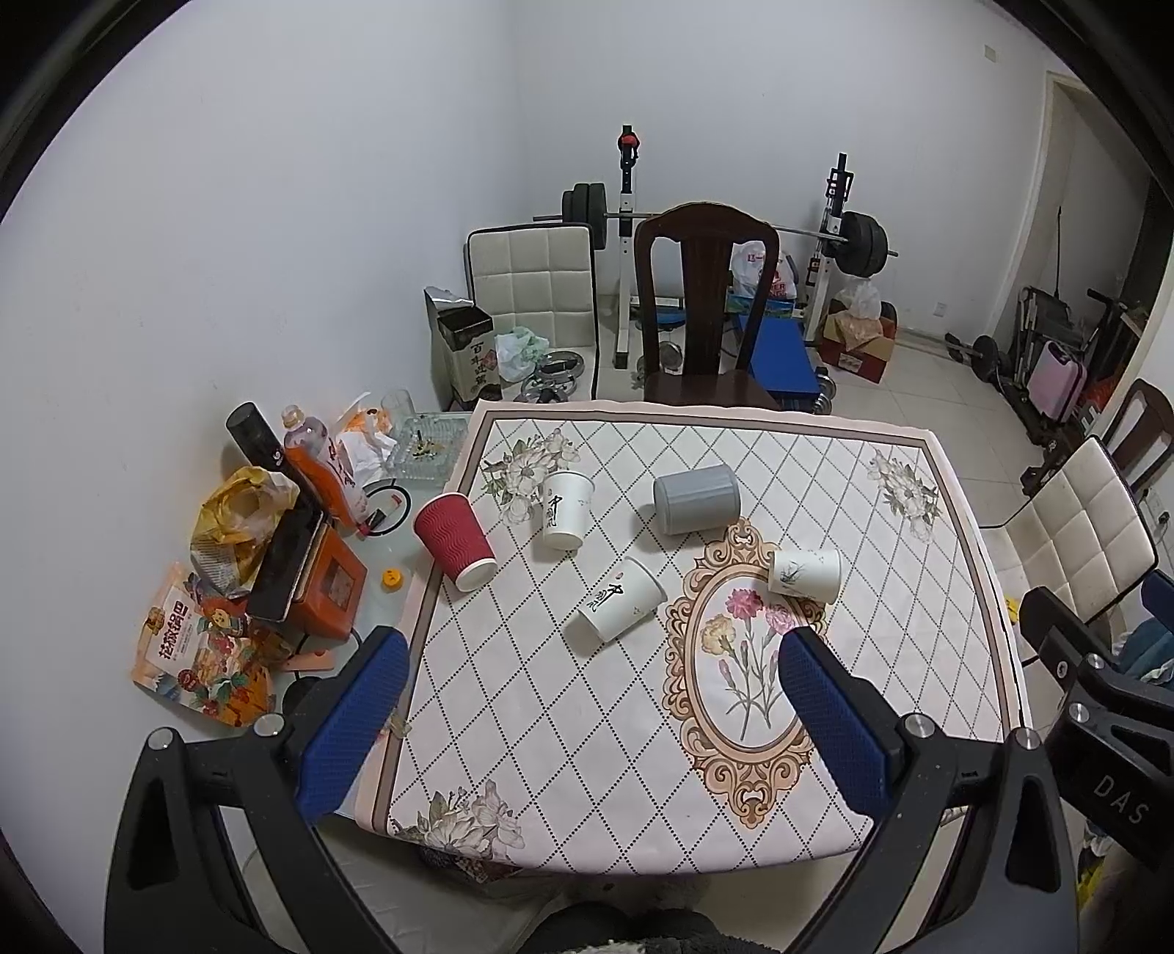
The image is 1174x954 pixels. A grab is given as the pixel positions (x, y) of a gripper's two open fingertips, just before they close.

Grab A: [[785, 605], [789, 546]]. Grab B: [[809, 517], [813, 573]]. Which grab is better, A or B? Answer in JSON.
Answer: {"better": "A", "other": "finger_hits_object"}

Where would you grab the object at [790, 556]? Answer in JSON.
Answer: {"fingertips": [[804, 547], [805, 608]]}

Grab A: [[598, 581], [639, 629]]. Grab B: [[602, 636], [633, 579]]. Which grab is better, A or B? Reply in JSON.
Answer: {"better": "A", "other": "too_narrow"}

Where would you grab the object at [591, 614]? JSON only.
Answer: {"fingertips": [[587, 592], [657, 619]]}

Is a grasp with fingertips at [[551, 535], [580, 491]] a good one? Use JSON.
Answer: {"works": false, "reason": "too_narrow"}

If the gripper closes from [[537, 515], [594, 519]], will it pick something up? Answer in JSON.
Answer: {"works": true}

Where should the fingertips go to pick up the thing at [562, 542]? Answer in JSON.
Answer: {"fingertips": [[536, 512], [597, 512]]}

